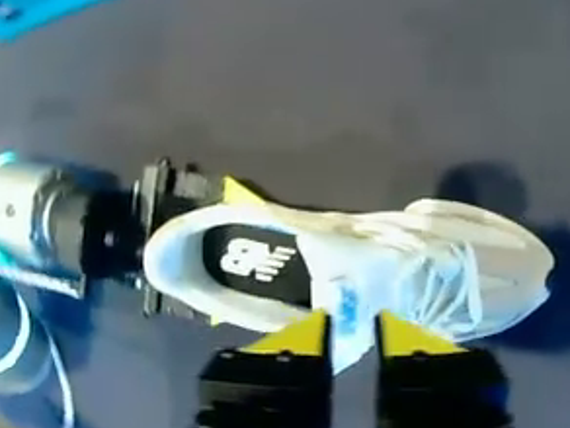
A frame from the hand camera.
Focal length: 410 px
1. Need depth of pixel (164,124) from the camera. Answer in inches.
around 15.6 inches
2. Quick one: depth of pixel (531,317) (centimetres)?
around 28.9 centimetres
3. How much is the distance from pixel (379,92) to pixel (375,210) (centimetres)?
around 9.8 centimetres
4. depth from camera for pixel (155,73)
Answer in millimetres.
around 401 millimetres
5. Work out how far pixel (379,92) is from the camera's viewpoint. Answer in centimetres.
around 32.4 centimetres
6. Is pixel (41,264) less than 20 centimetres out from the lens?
no
